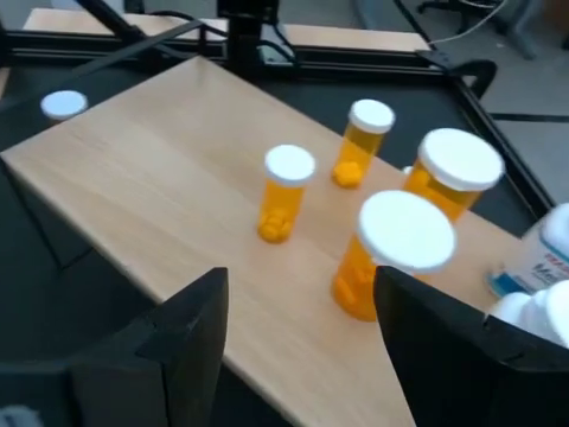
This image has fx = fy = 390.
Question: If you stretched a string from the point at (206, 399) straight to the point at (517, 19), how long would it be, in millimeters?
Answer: 3566mm

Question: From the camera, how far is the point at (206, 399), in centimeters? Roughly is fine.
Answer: 8cm

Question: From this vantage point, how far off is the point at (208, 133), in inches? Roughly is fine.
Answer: 12in

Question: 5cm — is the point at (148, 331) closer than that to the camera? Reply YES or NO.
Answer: NO

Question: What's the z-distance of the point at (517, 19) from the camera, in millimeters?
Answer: 2866mm

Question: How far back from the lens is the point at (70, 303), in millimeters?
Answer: 341mm

